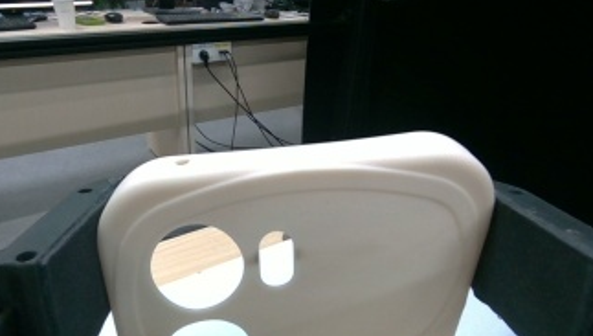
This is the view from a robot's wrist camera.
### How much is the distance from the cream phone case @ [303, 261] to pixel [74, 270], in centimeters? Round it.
approx 4 cm

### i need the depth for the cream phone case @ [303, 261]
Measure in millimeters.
Close to 83 mm.

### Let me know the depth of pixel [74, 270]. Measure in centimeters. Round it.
Its depth is about 7 cm.

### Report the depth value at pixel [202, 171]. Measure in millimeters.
Around 74 mm.

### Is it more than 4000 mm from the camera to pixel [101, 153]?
no

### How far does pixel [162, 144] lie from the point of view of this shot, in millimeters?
Approximately 1988 mm.

